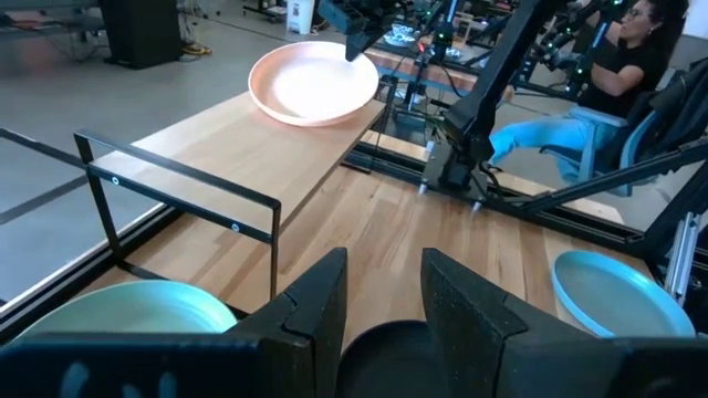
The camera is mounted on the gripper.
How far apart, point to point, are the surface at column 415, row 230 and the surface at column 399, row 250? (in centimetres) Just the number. 6.5
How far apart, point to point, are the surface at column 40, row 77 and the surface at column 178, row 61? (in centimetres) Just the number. 120.8
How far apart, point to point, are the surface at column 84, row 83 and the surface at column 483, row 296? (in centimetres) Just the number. 373.5
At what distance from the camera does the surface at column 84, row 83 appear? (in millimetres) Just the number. 2891
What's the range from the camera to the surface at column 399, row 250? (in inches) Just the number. 21.4
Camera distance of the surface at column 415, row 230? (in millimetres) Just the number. 594
